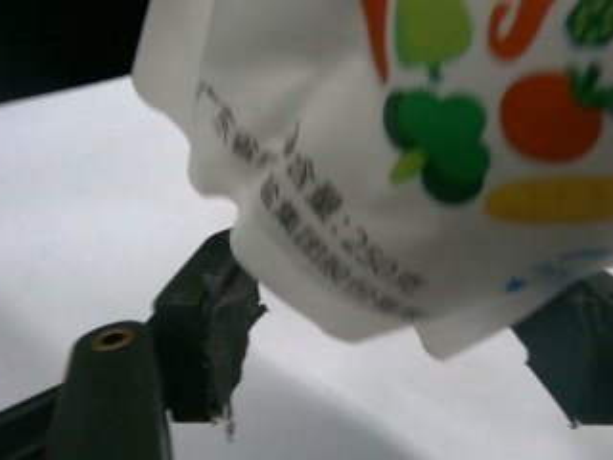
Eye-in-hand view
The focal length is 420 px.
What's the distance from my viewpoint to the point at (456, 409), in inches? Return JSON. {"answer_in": 5.5}
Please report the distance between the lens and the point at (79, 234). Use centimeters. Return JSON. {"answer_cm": 21.4}
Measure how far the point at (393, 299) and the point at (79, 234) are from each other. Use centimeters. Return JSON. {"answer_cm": 19.0}
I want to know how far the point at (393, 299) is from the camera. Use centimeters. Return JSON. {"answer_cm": 7.2}
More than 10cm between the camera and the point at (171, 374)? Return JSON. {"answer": false}
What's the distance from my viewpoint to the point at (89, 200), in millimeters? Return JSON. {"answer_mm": 237}
